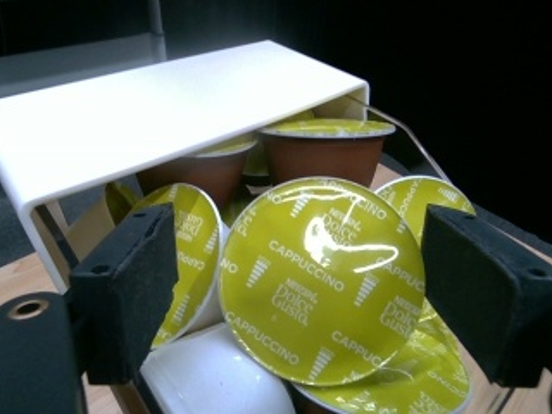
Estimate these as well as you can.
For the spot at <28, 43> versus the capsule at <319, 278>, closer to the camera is the capsule at <319, 278>.
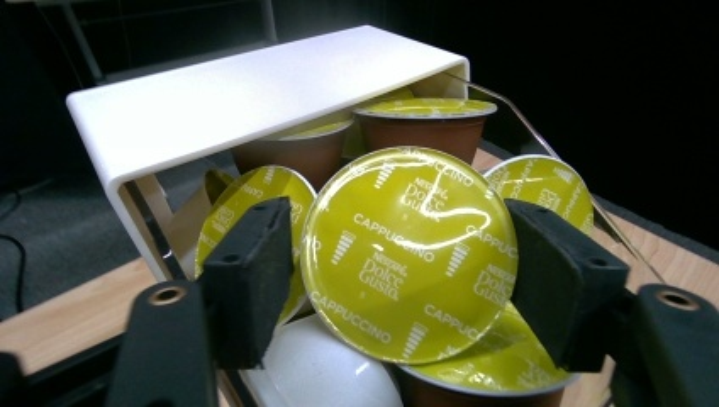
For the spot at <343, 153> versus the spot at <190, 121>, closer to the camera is the spot at <190, 121>.
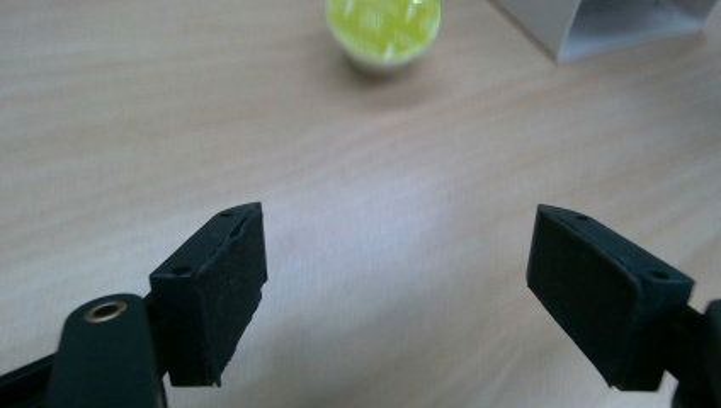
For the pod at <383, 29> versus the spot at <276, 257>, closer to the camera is the spot at <276, 257>.
